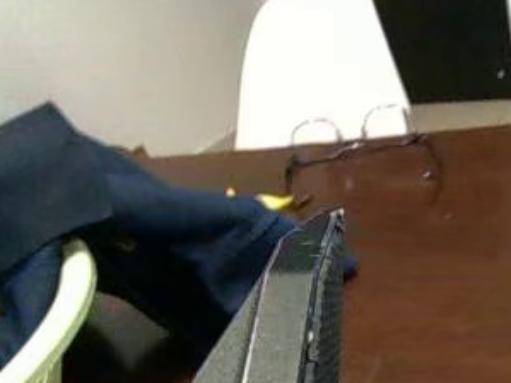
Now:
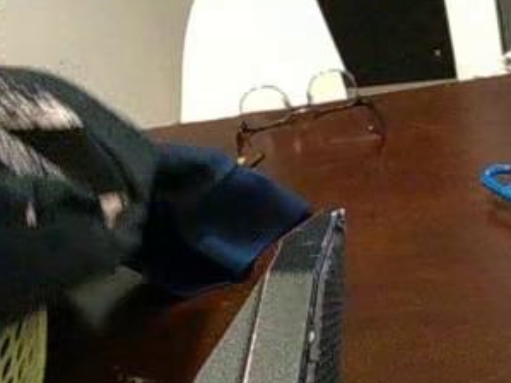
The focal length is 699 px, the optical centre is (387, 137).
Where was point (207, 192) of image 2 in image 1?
[242, 248]
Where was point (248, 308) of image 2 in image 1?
on the gripper
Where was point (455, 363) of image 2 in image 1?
out of view
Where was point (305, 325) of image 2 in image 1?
on the gripper
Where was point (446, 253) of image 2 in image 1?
[504, 336]
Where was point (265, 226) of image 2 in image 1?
hidden
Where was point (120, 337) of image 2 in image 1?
out of view
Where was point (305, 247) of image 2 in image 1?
on the gripper
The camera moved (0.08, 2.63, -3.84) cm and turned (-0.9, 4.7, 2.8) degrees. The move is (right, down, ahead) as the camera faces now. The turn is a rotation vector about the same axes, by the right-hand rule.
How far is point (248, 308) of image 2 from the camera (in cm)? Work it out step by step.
Same point in image 1: it moves with the camera, so can't triangulate
Estimated depth ≈ 8.6 cm
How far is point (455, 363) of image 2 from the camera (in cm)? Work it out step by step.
Same point in image 1: out of view, so can't triangulate
Estimated depth ≈ 30.7 cm
